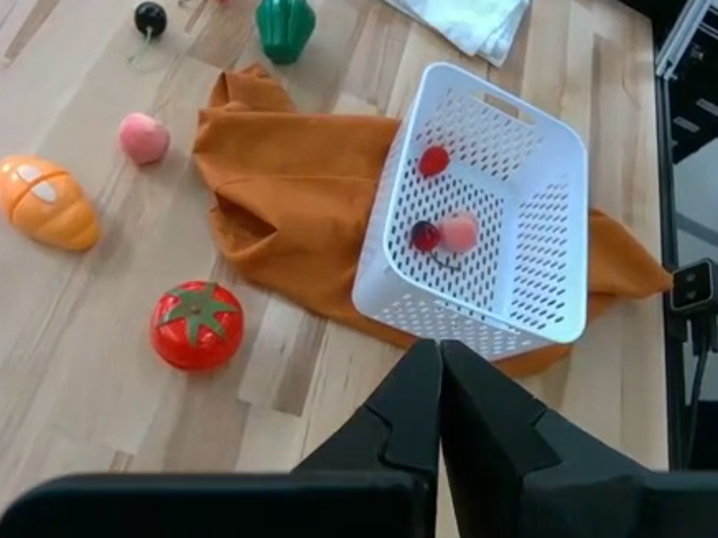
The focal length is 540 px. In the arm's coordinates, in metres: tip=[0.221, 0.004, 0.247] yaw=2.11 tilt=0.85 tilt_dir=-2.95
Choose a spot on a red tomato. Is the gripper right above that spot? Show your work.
Red tomato: pixel (198, 323)
Where the gripper would land: (264, 470)
Offset right in the picture ≈ -0.052 m
Offset up in the picture ≈ 0.075 m
Picture right, in the arm's axes = (cos(yaw), sin(yaw)) = (cos(2.11), sin(2.11)) = (-0.513, 0.858)
Picture up, in the arm's axes = (-sin(yaw), cos(yaw)) = (-0.858, -0.513)
Move = offset right × picture right + offset up × picture up = -0.052 × (-0.513, 0.858) + 0.075 × (-0.858, -0.513) = (-0.038, -0.083) m
Target = tip + move = (0.221, 0.004) + (-0.038, -0.083) = (0.183, -0.079) m
Distance to move = √((-0.038)² + (-0.083)²) = 0.091 m
Lined up (within 0.02 m)? 0.091 ≥ 0.02, so no
